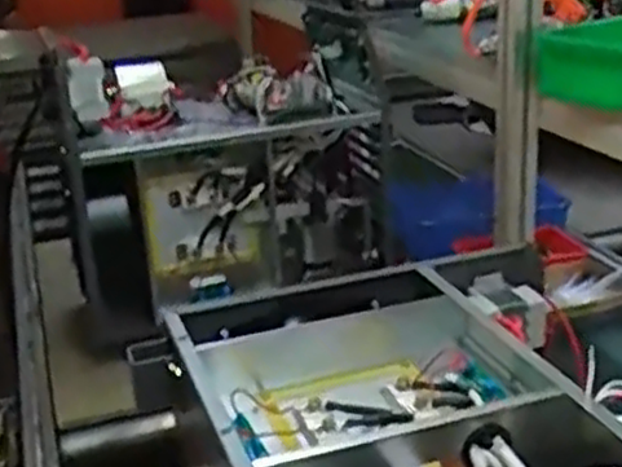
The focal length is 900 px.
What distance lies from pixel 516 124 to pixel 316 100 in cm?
35.2

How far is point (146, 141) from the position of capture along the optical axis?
4.234 feet

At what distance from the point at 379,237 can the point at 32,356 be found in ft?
1.98

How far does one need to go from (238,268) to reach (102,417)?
13.46 inches

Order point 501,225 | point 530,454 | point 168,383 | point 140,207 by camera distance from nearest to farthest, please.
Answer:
point 530,454, point 168,383, point 501,225, point 140,207

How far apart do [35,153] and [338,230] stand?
147.0 centimetres

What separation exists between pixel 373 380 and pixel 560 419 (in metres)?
0.21

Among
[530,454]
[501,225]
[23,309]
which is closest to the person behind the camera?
[530,454]

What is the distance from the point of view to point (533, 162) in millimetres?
1213

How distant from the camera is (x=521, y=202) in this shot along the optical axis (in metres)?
1.21

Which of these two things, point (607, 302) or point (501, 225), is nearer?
point (501, 225)

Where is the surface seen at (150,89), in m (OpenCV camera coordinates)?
(-0.269, -0.240, 1.506)

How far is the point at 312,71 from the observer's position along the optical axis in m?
1.43

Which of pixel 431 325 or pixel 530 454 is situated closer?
pixel 530 454

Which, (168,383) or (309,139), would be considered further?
(309,139)

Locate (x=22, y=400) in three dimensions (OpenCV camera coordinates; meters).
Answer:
(-0.429, 0.248, 1.339)

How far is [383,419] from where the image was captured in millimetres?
748

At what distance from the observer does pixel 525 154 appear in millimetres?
1201

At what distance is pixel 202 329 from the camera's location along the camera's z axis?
2.969 ft

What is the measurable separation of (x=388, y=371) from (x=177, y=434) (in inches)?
13.49

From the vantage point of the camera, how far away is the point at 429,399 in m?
0.79

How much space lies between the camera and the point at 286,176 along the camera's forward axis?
1441mm

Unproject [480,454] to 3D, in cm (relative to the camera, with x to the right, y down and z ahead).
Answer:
(13.1, 17.2, 70.4)
